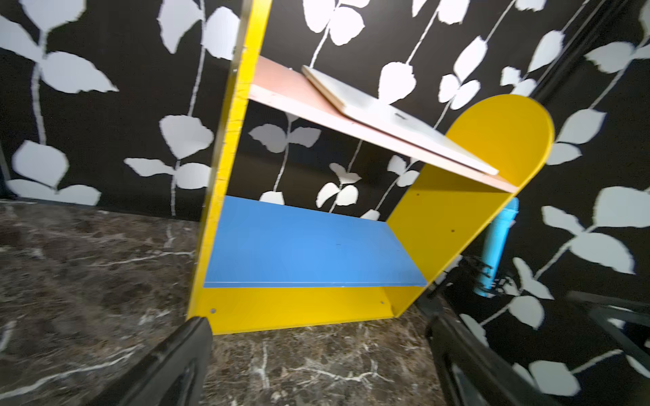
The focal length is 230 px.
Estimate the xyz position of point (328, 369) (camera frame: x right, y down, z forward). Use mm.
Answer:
(18, 311, 439)

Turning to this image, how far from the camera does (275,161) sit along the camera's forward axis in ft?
1.938

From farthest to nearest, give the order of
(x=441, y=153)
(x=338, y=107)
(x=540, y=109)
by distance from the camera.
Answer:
(x=540, y=109) → (x=441, y=153) → (x=338, y=107)

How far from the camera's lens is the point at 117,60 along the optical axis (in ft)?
1.286

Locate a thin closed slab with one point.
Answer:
(387, 116)

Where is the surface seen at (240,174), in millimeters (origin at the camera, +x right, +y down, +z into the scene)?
(-201, -54, 584)

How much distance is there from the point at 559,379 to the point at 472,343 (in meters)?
0.853

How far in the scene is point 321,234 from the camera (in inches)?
20.13

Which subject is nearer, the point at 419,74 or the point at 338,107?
the point at 338,107

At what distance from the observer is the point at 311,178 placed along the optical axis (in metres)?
0.655

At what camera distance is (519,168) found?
16.57 inches

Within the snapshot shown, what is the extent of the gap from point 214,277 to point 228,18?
41.8cm

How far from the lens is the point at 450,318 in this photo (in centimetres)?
8.9

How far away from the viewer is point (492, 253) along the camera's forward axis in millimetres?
534

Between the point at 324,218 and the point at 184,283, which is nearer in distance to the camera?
the point at 184,283

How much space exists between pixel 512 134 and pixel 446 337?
0.507 m

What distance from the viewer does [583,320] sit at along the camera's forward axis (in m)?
0.563

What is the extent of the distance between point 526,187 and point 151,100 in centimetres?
100.1
